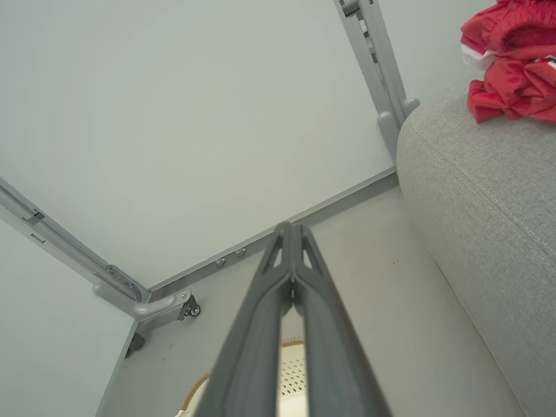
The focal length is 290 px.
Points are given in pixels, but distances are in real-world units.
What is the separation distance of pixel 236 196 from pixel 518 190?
0.640m

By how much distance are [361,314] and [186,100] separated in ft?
1.971

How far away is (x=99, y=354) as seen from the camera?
28.59 inches

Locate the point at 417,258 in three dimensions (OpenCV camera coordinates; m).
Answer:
(0.298, 0.107, 0.597)

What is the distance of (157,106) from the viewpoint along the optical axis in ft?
2.133

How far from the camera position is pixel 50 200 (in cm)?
76.7

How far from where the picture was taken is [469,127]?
12.03 inches

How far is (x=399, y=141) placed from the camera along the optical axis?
0.442 metres

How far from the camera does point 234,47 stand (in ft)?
1.936

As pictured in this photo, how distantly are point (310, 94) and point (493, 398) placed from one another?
0.633 m

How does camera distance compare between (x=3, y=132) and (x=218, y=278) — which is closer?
(x=3, y=132)

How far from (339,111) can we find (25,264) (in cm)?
83.2

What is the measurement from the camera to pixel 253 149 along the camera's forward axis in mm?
715

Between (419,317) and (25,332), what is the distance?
2.693ft

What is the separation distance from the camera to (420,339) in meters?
0.480

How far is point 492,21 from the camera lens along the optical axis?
9.36 inches

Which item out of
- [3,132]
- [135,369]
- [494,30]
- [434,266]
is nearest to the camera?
[494,30]

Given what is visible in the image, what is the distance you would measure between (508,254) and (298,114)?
1.761ft

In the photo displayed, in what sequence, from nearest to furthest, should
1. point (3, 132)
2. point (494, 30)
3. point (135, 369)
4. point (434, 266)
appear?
1. point (494, 30)
2. point (434, 266)
3. point (3, 132)
4. point (135, 369)

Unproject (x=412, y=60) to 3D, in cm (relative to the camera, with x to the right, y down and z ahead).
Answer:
(29.5, -32.5, 60.7)

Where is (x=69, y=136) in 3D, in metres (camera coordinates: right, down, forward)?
(-0.502, -0.172, 0.676)

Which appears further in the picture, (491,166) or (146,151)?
(146,151)

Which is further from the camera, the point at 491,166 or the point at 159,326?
the point at 159,326
